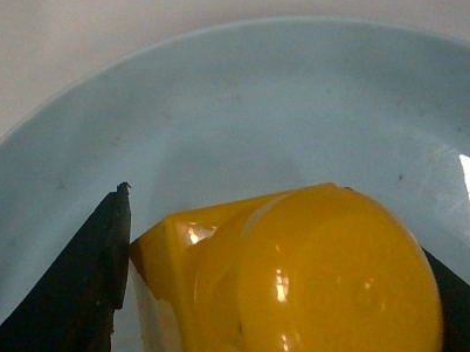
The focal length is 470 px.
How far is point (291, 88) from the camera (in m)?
0.12
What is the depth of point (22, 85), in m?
0.14
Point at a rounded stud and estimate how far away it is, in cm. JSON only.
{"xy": [302, 284], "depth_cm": 6.0}
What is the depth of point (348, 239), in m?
0.06
